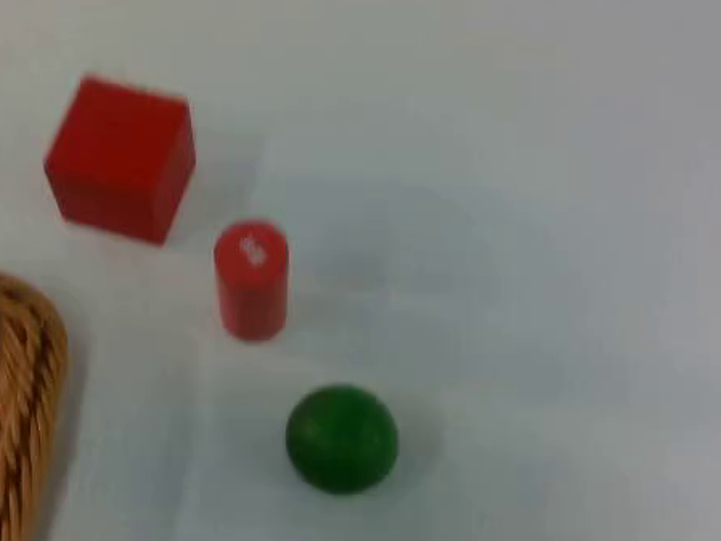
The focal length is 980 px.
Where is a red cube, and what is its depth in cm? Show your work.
Pixel: (122, 159)
Opposite edges: (101, 230), (140, 88)
Size in the image = sqrt((140 - 101)^2 + (230 - 88)^2) = 147 px
True size ≈ 6.3 cm
Distance = focal length * true size / size in the image = 980 * 6.3 / 147 = 42.0 cm
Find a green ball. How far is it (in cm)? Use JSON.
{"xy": [342, 437], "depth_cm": 36.8}
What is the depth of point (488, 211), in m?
0.445
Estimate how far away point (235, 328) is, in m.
0.412
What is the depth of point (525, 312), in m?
0.425
